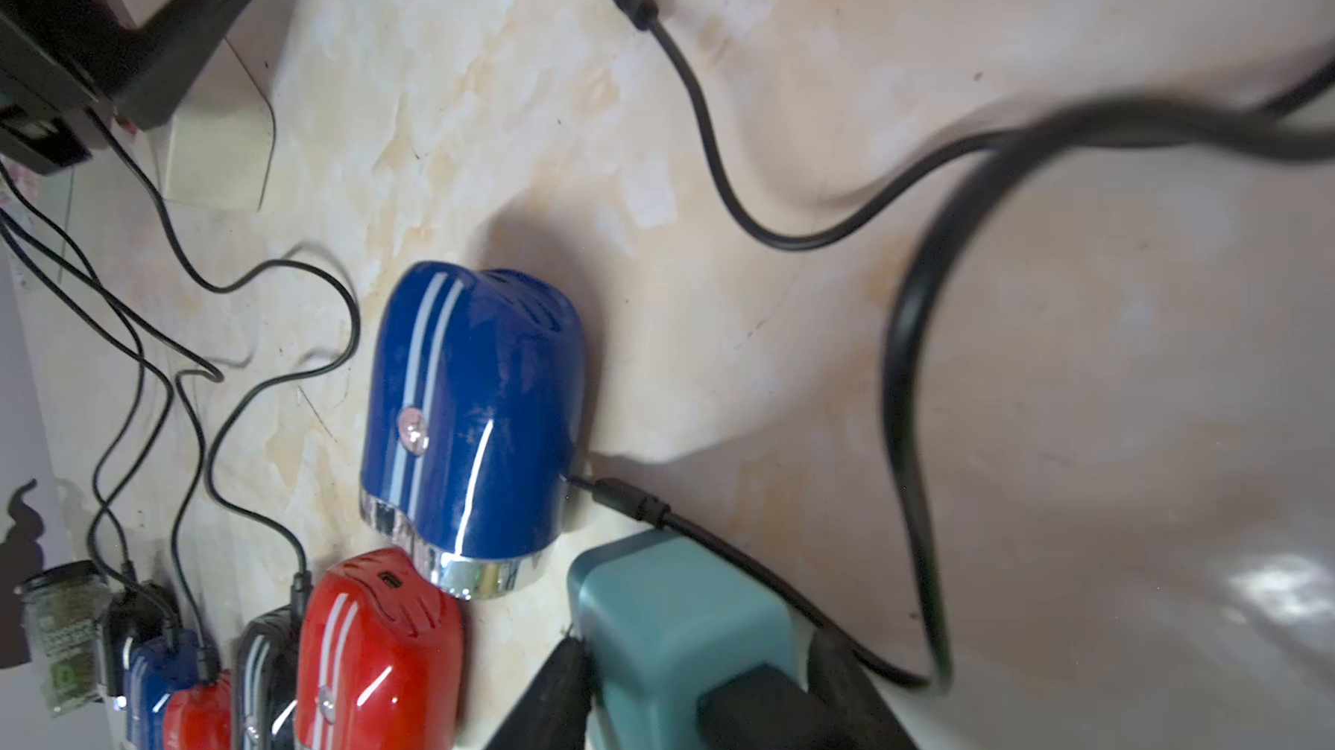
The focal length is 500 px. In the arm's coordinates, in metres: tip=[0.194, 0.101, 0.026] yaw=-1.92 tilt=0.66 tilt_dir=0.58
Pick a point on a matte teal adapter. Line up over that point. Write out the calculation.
Matte teal adapter: pixel (675, 628)
Where the gripper would land: (699, 666)
Gap right in the image ≈ 0.004 m
Gap up in the image ≈ 0.015 m
Image right, in the arm's axes = (cos(yaw), sin(yaw)) = (cos(-1.92), sin(-1.92)) = (-0.342, -0.940)
Image up, in the arm's axes = (-sin(yaw), cos(yaw)) = (0.940, -0.342)
Move = gap right × image right + gap up × image up = 0.004 × (-0.342, -0.940) + 0.015 × (0.940, -0.342) = (0.013, -0.009) m
Goal = tip + move = (0.194, 0.101) + (0.013, -0.009) = (0.207, 0.092) m
Length of the move = √(0.013² + (-0.009)²) = 0.016 m
Already lined up (within 0.02 m)? 0.016 < 0.02, so yes
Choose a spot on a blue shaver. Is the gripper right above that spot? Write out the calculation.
Blue shaver: pixel (473, 414)
Where the gripper would land: (699, 666)
Gap right in the image ≈ -0.049 m
Gap up in the image ≈ 0.043 m
Image right, in the arm's axes = (cos(yaw), sin(yaw)) = (cos(-1.92), sin(-1.92)) = (-0.342, -0.940)
Image up, in the arm's axes = (-sin(yaw), cos(yaw)) = (0.940, -0.342)
Move = gap right × image right + gap up × image up = -0.049 × (-0.342, -0.940) + 0.043 × (0.940, -0.342) = (0.057, 0.031) m
Goal = tip + move = (0.194, 0.101) + (0.057, 0.031) = (0.251, 0.132) m
Length of the move = √(0.057² + 0.031²) = 0.065 m
Lined up (within 0.02 m)? 0.065 ≥ 0.02, so no
